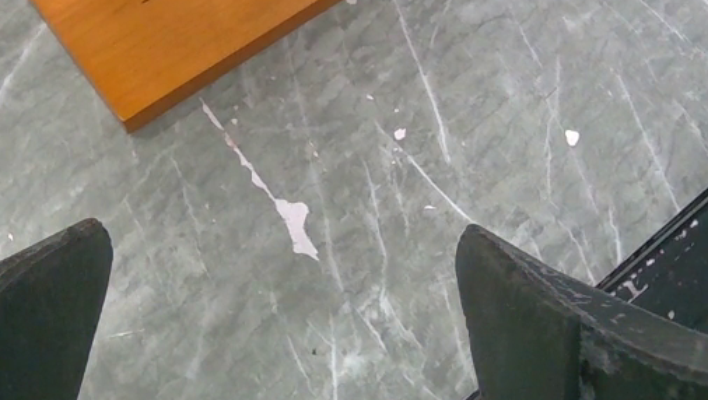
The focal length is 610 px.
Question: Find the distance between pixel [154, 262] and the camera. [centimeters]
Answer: Approximately 31.0 cm.

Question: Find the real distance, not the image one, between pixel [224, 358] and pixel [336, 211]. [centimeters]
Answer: Approximately 9.7 cm.

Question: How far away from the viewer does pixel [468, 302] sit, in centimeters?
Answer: Approximately 14.3 cm.

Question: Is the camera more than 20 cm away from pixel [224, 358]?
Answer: Yes.

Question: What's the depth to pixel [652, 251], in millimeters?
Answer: Approximately 360 mm.

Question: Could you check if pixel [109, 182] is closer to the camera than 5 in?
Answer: No.

